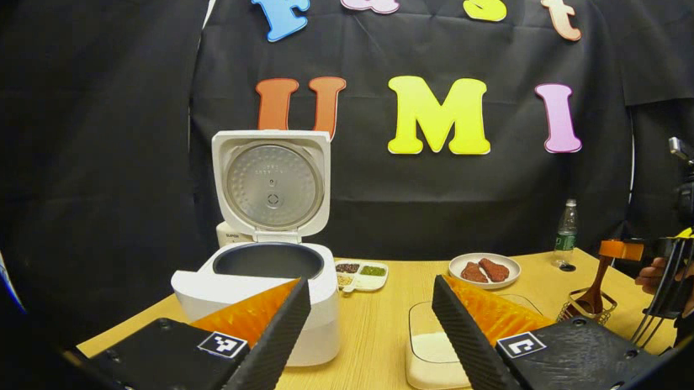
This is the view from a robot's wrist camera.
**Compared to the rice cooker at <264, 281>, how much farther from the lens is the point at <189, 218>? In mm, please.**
561 mm

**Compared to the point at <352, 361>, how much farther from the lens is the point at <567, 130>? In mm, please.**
389 mm

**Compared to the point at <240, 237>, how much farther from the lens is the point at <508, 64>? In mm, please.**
183 mm

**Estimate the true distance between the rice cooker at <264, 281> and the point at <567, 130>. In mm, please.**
1132 mm

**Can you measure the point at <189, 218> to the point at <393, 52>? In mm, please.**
1030 mm

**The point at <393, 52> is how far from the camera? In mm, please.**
833 mm

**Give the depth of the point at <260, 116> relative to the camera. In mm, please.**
911 mm

